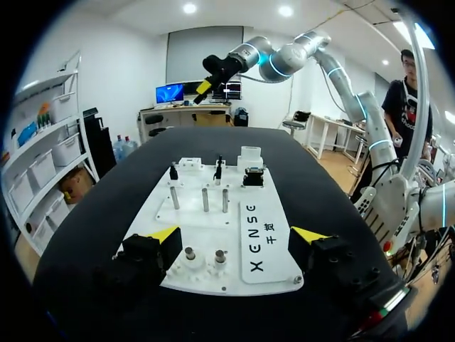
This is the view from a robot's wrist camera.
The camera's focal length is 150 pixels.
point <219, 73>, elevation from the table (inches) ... 9.7
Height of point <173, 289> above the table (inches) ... 0.0
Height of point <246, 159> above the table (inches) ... 1.4
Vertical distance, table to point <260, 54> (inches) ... 13.5
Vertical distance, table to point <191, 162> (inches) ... 1.0
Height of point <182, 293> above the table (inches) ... 0.0
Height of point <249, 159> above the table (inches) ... 1.4
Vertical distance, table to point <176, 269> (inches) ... 0.6
